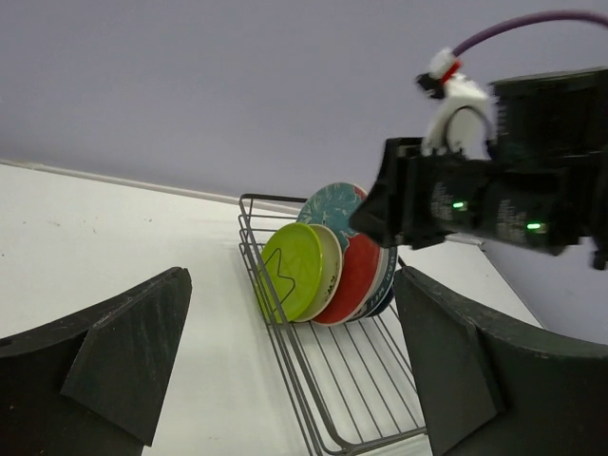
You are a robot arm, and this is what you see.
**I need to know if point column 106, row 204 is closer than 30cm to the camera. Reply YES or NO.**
NO

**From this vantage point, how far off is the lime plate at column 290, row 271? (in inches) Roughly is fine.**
Approximately 21in.

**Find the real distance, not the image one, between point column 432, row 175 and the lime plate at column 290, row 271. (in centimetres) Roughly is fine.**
They're about 30cm apart.

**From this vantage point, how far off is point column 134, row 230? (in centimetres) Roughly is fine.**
The camera is 61cm from point column 134, row 230.

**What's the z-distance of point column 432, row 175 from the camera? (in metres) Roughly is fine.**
0.30m.

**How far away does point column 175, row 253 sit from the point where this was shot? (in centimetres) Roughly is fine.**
60cm.

